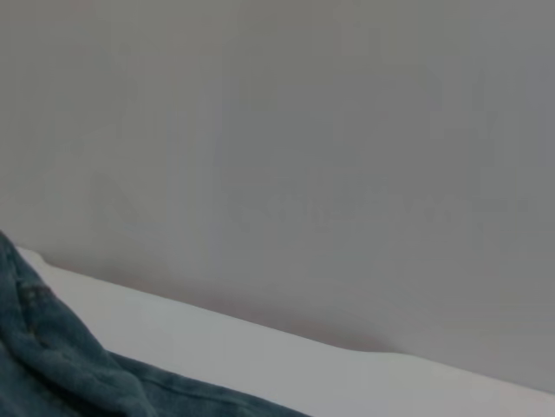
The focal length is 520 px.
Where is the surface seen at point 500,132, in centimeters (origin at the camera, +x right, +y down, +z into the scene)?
(15.3, -5.5, 37.4)

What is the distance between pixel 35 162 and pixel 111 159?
3.98 inches

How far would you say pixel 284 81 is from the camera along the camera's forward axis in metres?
0.434

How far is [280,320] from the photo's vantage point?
473mm

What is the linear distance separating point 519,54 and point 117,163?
1.199 feet

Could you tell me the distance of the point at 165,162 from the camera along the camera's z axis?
496 mm

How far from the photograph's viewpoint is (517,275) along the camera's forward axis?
1.267 ft

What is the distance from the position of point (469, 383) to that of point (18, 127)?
0.503 m

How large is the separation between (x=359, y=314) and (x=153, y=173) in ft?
0.766

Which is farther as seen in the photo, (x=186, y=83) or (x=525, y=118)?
(x=186, y=83)

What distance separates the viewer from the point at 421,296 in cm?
41.8

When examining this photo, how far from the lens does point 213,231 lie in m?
0.487

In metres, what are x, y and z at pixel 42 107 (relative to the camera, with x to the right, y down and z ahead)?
(-0.247, -0.105, 0.546)

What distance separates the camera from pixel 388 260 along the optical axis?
423mm

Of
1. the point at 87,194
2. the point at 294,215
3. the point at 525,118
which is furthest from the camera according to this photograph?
the point at 87,194

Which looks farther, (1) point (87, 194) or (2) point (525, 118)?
(1) point (87, 194)

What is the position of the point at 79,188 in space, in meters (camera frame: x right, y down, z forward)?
(-0.210, -0.022, 0.545)

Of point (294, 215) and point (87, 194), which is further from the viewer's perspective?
point (87, 194)

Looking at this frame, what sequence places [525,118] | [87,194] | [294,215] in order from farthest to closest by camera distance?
[87,194] > [294,215] > [525,118]

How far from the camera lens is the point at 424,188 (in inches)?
15.83

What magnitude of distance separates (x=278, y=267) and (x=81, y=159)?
9.27 inches

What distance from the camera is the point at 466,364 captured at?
0.413 metres

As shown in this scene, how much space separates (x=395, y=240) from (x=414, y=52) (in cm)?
14.3
